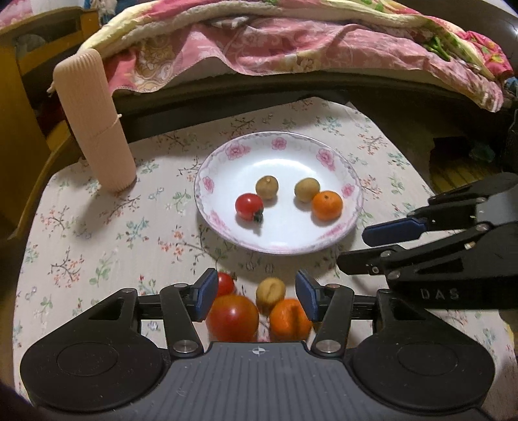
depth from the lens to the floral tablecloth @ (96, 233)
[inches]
Approx. 9.5 in.
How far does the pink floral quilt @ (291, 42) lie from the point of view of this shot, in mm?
Approx. 301 mm.
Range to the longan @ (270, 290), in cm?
Approx. 19.1 cm.
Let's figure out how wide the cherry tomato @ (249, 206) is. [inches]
Approx. 1.1 in.
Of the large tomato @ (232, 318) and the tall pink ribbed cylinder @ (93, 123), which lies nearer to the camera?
The large tomato.
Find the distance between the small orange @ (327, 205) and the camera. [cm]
Approx. 23.3 cm.
